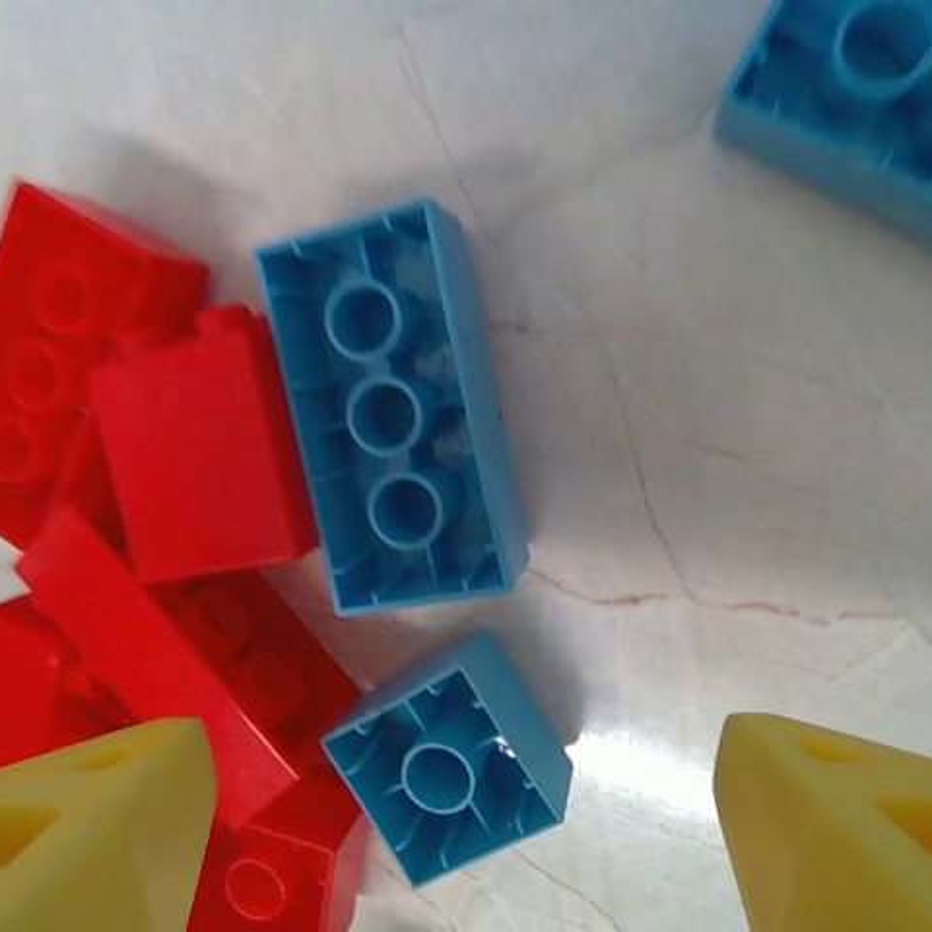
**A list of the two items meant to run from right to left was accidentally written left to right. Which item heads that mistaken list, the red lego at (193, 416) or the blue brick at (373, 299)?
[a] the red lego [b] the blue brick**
[a]

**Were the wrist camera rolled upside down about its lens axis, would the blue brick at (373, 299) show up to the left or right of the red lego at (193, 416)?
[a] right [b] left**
[b]

